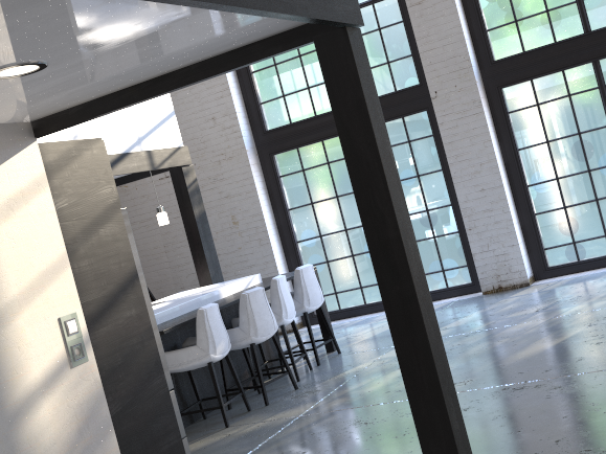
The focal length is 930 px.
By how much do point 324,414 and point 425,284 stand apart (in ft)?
10.1

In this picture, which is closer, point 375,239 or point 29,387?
point 375,239

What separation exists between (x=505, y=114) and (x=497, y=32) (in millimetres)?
915

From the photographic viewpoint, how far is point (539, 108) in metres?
10.2

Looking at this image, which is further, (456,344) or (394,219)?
(456,344)

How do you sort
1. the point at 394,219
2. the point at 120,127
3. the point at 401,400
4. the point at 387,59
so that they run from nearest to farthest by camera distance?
the point at 394,219
the point at 401,400
the point at 120,127
the point at 387,59

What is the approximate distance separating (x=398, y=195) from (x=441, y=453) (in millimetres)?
1092

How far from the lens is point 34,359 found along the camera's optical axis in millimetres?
4434

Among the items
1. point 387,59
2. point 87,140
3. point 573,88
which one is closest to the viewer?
point 87,140

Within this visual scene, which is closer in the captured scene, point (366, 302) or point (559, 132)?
point (559, 132)

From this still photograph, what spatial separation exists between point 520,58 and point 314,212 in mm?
3164

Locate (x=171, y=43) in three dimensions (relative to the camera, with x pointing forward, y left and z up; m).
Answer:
(3.70, 0.52, 0.73)

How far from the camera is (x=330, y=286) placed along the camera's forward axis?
1161cm

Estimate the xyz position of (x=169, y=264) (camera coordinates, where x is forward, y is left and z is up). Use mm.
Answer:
(12241, 1750, -484)

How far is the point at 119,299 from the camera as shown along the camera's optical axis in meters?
5.18

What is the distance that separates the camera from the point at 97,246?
5.11 m

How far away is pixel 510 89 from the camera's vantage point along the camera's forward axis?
10.3m

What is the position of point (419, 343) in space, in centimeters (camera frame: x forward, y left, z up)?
(385, -48, -48)

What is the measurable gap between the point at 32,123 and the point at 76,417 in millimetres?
1486

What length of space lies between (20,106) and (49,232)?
742 mm

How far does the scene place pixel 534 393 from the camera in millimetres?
5812

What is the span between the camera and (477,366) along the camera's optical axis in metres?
6.98

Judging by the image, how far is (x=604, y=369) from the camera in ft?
19.4
